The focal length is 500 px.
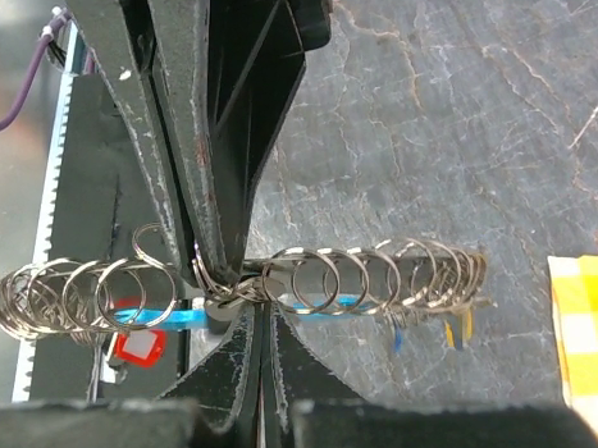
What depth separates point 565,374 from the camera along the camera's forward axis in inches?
12.96

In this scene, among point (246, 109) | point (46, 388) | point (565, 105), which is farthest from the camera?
point (565, 105)

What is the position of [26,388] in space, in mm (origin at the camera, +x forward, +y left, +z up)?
(355, 203, -123)

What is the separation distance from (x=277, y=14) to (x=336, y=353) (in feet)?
0.839

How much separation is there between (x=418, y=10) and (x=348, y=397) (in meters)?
0.443

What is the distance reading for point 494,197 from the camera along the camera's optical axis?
0.383 meters

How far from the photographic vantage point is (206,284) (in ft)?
0.427

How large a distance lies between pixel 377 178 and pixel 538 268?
5.20 inches

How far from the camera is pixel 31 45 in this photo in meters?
0.480

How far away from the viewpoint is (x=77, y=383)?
1.154ft

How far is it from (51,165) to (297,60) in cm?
34.3

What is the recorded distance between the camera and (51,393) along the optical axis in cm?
35.0

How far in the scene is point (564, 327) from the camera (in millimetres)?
336

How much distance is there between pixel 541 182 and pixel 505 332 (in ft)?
0.389

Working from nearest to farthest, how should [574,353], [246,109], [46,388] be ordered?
1. [246,109]
2. [574,353]
3. [46,388]

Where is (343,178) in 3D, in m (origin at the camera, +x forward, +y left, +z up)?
(0.400, -0.035, 0.035)

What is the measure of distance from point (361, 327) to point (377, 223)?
8.0cm

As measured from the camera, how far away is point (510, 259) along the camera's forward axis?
364 millimetres

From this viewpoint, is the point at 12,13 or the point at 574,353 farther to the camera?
the point at 12,13

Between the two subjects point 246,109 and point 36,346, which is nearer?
point 246,109

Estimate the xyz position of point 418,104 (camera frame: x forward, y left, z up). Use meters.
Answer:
(0.419, -0.097, 0.098)

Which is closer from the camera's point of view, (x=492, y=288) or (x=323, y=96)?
(x=492, y=288)

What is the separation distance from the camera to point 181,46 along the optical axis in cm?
11.0
